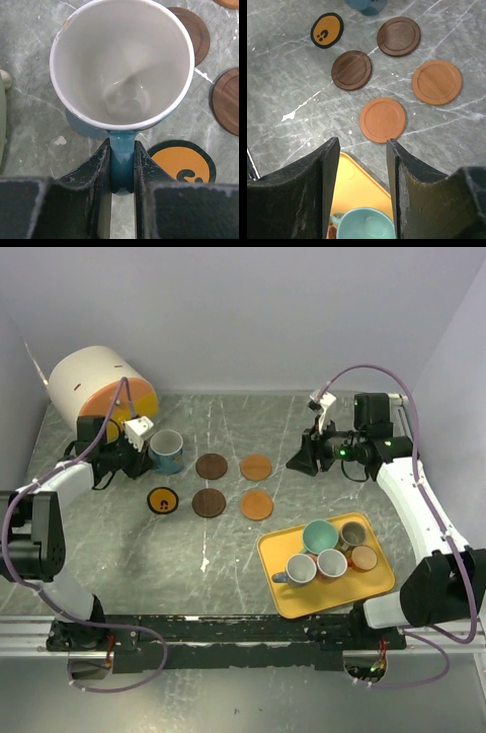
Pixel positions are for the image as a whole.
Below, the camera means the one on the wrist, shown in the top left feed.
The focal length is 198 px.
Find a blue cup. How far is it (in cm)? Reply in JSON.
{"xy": [123, 60], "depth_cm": 16.0}
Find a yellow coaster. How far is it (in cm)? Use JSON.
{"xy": [185, 161], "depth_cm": 23.2}
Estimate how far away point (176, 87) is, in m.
0.124
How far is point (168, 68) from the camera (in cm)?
13.7
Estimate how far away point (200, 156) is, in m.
0.233
